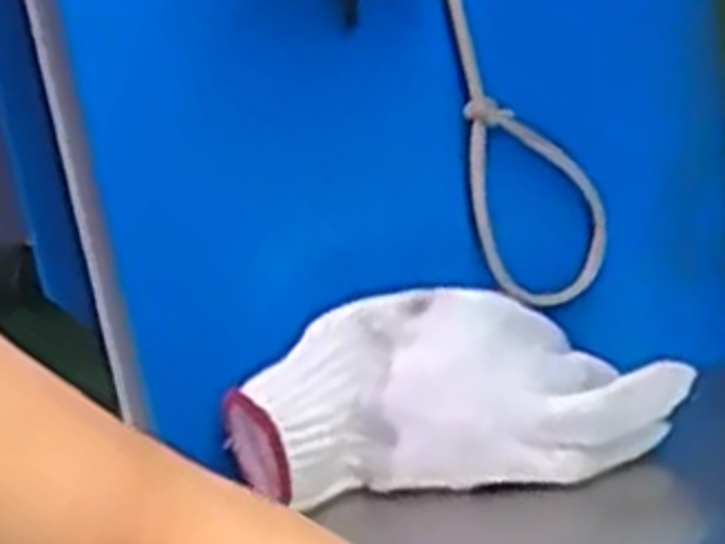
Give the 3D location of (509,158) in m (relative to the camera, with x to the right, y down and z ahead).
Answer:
(0.064, -0.050, 0.671)

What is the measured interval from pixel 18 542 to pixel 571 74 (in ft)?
1.533

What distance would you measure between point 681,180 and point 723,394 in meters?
0.102

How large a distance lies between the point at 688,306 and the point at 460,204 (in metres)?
0.134

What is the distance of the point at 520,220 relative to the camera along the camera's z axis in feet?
2.254

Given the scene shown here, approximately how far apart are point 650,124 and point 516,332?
142 millimetres

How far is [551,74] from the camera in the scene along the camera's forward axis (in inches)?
29.02

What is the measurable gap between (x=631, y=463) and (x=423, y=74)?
0.190 m

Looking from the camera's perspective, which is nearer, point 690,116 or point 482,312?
point 482,312

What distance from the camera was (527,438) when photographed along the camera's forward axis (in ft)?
2.082

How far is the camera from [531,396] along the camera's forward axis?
635 millimetres

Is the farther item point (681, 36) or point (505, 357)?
point (681, 36)

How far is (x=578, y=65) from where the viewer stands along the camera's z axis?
73.4 centimetres

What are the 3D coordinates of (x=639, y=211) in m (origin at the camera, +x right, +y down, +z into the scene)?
(0.132, -0.029, 0.737)

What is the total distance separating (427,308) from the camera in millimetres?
654

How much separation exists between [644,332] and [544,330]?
98 millimetres

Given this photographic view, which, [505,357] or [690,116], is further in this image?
[690,116]

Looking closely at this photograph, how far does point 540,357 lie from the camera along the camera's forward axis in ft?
2.119

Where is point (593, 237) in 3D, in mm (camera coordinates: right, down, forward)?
(103, -15, 693)

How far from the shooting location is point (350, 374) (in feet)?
2.161

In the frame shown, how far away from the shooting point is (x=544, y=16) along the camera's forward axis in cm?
73.5
